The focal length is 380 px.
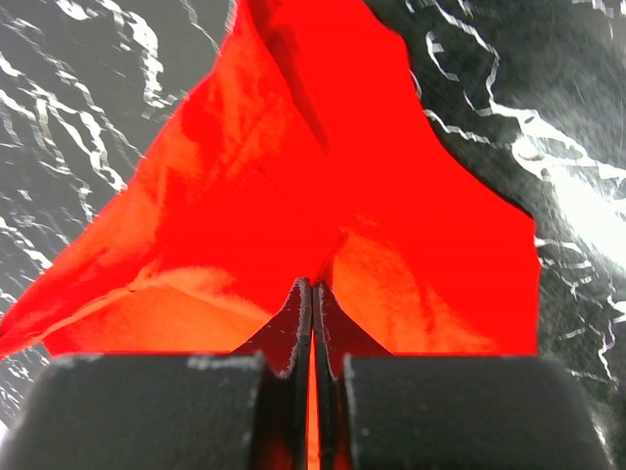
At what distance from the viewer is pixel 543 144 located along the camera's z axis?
0.21 metres

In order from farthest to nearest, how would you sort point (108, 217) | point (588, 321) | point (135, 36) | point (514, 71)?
point (108, 217), point (135, 36), point (588, 321), point (514, 71)

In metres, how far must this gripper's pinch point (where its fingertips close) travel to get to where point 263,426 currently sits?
0.11

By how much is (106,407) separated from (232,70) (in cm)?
26.2

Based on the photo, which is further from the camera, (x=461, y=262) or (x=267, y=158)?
(x=267, y=158)

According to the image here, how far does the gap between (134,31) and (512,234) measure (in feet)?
1.00

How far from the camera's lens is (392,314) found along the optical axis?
11.05 inches

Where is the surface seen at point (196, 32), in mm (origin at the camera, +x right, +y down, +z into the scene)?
(-86, -146, 269)

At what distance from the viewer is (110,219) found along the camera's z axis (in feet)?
1.23

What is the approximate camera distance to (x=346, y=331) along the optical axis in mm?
94

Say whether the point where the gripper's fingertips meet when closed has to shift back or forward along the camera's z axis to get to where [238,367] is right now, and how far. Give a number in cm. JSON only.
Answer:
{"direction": "back", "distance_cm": 11.5}

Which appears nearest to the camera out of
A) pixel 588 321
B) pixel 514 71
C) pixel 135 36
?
pixel 514 71

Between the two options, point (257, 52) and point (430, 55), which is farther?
point (257, 52)

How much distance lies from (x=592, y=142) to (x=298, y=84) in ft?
0.55

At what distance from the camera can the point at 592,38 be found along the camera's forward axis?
18.3 centimetres

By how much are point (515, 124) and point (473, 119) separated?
0.073 feet

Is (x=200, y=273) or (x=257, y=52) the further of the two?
(x=200, y=273)

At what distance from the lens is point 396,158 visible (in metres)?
0.24

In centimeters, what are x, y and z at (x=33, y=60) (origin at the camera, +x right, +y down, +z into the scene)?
(-25.8, -16.3, 34.5)

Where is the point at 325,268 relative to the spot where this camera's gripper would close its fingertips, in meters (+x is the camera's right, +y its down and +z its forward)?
(0.008, 0.003, 0.138)

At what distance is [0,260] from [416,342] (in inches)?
21.72

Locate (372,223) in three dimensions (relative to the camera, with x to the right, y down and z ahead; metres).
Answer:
(0.037, -0.010, 0.259)

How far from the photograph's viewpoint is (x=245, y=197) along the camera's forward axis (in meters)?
0.29

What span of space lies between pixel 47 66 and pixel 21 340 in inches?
14.48

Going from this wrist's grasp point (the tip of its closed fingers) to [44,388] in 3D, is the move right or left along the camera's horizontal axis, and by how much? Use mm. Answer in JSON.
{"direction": "left", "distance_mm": 22}

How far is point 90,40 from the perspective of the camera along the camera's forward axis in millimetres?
310

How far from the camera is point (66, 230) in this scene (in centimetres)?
42.2
